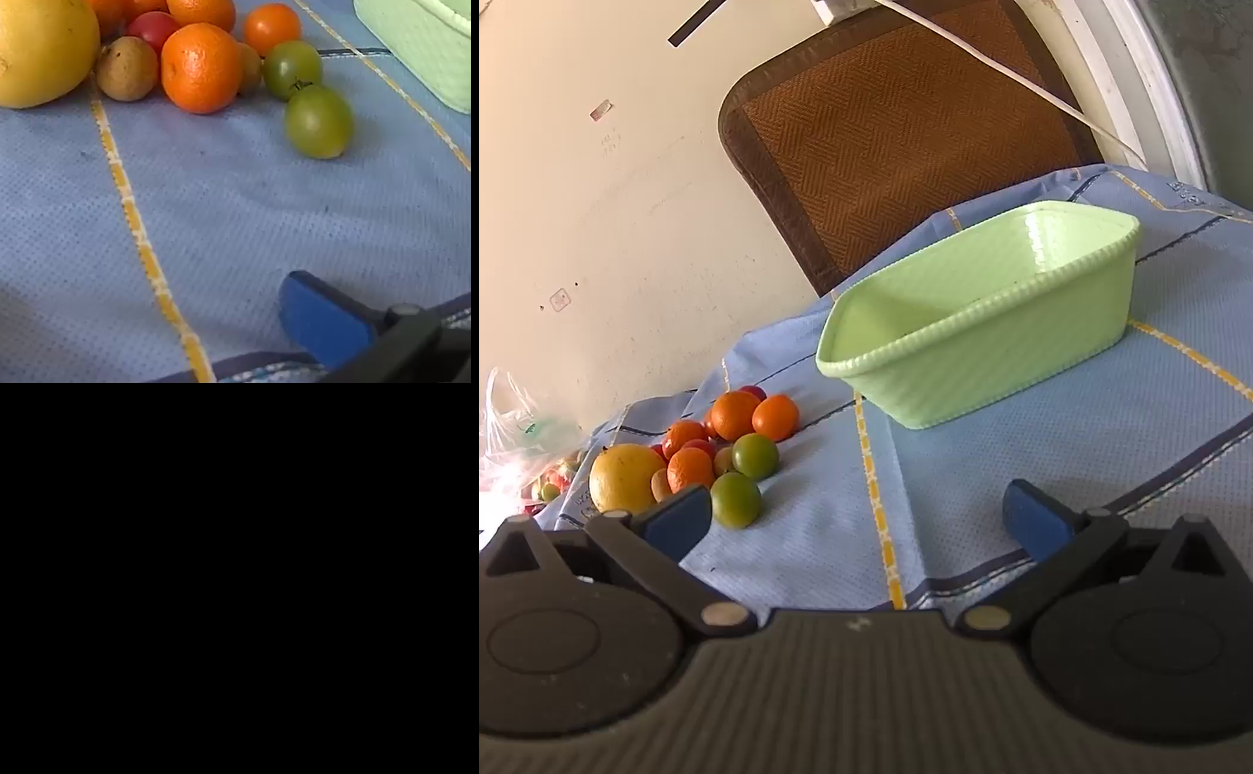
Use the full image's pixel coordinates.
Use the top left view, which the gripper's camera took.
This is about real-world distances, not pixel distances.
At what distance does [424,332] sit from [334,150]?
11.8cm

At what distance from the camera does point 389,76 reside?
269mm

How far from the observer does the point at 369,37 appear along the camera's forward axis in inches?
12.07

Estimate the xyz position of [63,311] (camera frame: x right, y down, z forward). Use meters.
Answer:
(-0.048, 0.035, 0.138)

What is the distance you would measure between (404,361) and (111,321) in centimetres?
8.6

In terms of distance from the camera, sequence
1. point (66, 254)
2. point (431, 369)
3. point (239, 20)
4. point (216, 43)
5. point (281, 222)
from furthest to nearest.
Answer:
point (239, 20) → point (216, 43) → point (281, 222) → point (66, 254) → point (431, 369)

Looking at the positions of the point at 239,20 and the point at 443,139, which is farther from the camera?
the point at 239,20

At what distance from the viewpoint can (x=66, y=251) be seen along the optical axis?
0.15 metres

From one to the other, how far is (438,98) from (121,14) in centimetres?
17.5

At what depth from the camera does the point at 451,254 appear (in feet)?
0.60

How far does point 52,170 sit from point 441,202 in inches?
6.10

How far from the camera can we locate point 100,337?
134 millimetres

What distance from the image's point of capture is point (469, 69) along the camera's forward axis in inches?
9.00

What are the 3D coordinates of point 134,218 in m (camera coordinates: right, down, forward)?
(-0.034, 0.009, 0.170)

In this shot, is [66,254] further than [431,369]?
Yes

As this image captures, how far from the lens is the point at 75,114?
0.673 ft

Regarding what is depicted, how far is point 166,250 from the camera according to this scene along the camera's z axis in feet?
0.53

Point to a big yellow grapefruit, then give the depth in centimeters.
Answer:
(26, 38), 17.8 centimeters
